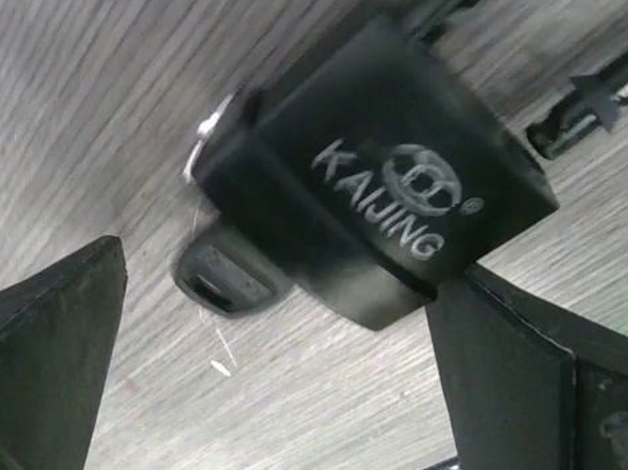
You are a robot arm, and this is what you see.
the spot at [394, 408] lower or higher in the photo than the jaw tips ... Lower.
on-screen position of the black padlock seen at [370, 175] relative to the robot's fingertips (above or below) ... Above.
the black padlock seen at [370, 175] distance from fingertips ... 5.1 centimetres.
